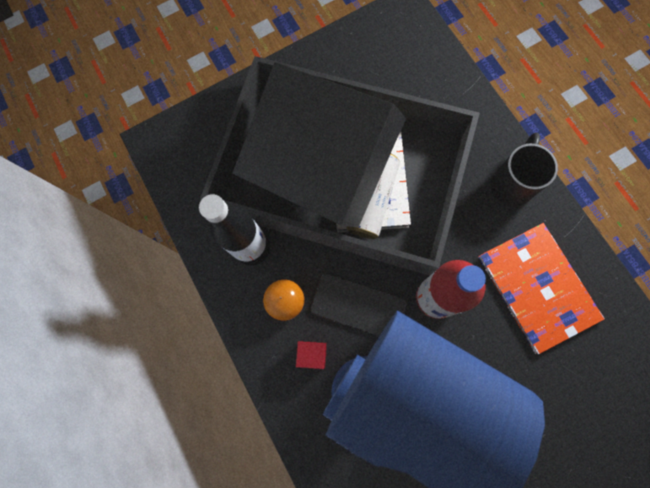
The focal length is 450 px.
1. The bottle near (451, 290) — depth in cm?
roughly 55.3 cm
2. is the spot at pixel (301, 360) more distant from the lens than the spot at pixel (613, 235)
True or false?
false
3. Is it the case that the mug near (527, 170) is closer to the camera than the box near (319, 143)? True or false?
false
4. How far away does the book near (540, 289) sit from the point where this was shot in cm?
roughly 71.1 cm
5. what is distance of the spot at pixel (419, 252) to the camera
Measure in cm.
roughly 74.4 cm
6. Please tell me the depth of the spot at pixel (568, 322) as seen from the camera. Measure in cm.
roughly 69.8 cm
7. camera to the spot at pixel (410, 220) distance pls
Measure in cm.
roughly 75.6 cm
